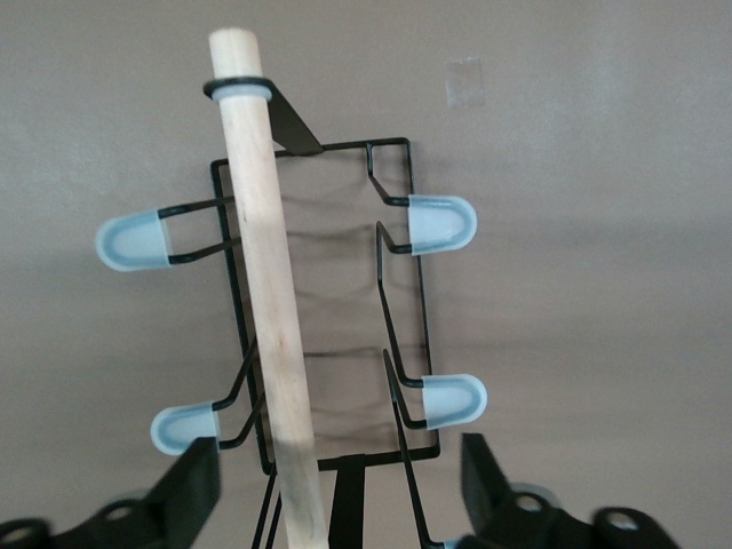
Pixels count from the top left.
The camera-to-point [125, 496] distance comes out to 13.2 in.
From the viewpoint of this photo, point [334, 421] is 12.8 in away.
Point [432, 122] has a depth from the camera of 11.4 in.
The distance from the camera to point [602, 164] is 11.7 in.
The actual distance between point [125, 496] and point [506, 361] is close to 12.0 in.
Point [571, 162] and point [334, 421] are 9.7 in apart.
